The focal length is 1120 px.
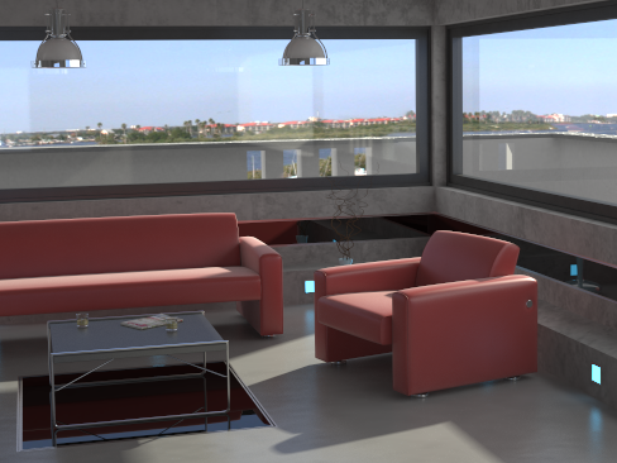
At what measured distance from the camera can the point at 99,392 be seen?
7.20m

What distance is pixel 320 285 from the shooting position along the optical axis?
302 inches

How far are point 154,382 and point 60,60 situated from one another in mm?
2348

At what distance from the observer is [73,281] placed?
27.1 feet

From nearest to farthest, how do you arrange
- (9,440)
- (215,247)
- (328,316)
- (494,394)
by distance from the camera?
1. (9,440)
2. (494,394)
3. (328,316)
4. (215,247)

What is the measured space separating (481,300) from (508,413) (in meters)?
0.77

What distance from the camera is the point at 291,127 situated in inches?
403

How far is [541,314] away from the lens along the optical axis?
787 cm

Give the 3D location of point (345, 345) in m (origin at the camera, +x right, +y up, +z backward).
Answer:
(0.26, -0.79, -7.74)

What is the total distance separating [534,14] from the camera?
8.51 metres

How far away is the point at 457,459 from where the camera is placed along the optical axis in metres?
5.79

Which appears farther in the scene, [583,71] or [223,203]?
[223,203]

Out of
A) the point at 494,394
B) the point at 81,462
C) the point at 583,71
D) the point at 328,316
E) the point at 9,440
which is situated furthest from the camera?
the point at 583,71

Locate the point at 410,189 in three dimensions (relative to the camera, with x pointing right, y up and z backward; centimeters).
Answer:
(95, 40, -1043)

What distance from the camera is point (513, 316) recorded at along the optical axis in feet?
23.5

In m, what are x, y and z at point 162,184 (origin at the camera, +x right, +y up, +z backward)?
(-1.29, 0.42, -9.95)

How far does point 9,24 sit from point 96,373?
3.36m

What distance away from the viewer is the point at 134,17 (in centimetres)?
962

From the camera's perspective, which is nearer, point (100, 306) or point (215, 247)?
point (100, 306)

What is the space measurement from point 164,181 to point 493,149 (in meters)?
2.91

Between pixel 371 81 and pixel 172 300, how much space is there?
3.23m

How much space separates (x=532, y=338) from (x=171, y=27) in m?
4.42

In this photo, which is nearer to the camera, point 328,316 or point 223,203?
point 328,316
